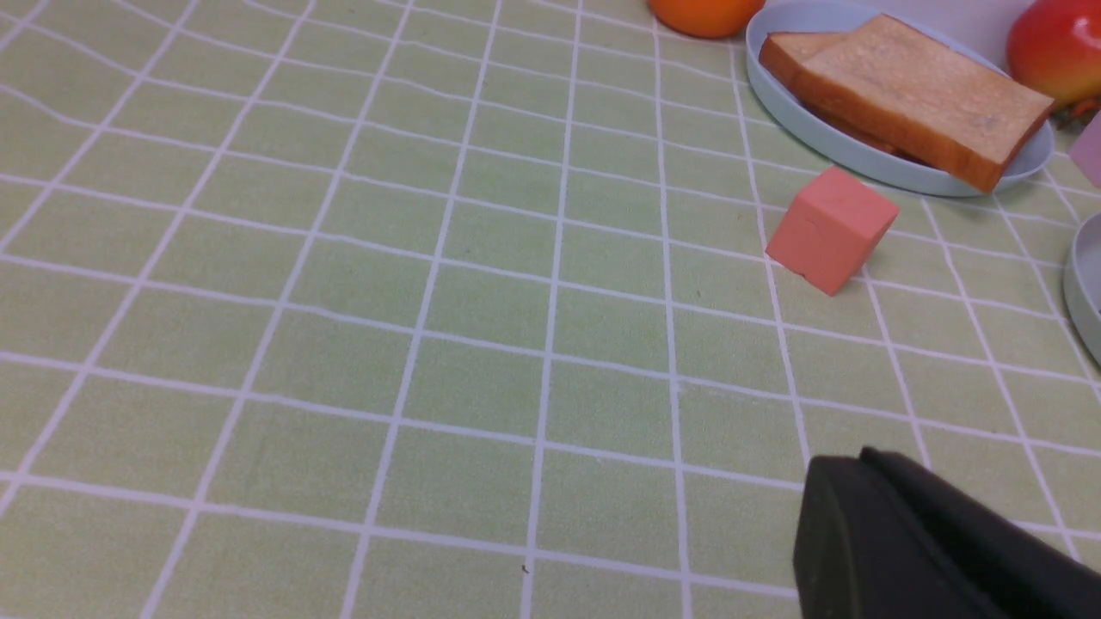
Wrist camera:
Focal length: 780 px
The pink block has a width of 3.9 cm.
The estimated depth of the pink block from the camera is 33.0 cm.
